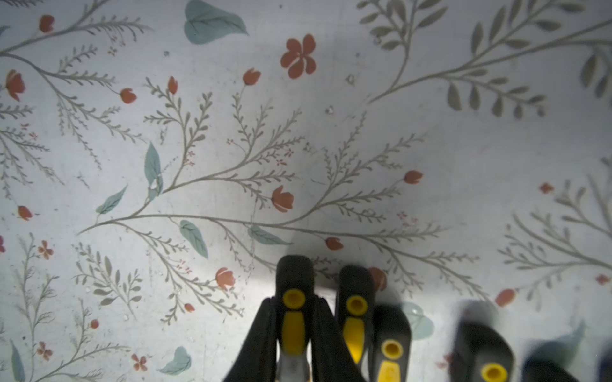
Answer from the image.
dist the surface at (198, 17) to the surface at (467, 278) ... 6 in
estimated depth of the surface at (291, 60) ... 4 in
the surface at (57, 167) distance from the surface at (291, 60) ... 6 in
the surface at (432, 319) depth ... 4 in
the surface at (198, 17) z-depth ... 4 in
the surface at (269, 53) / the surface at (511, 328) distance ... 6 in
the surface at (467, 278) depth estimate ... 4 in
